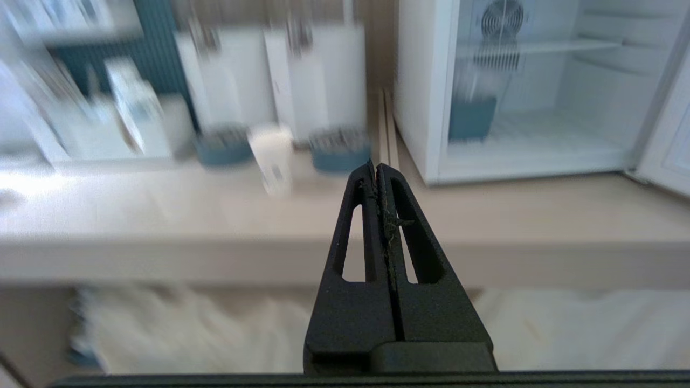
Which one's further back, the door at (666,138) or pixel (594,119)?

pixel (594,119)

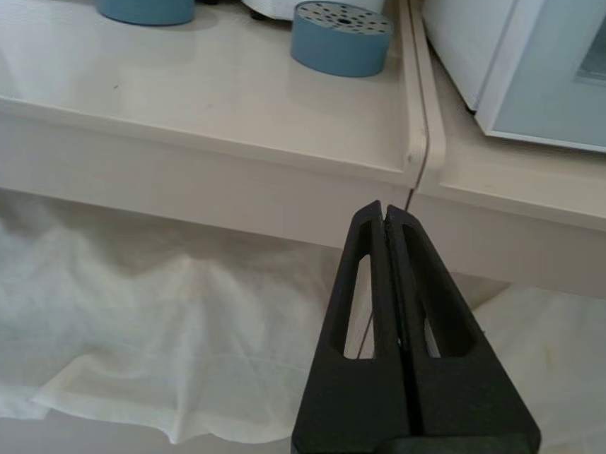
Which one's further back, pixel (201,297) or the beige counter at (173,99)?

pixel (201,297)

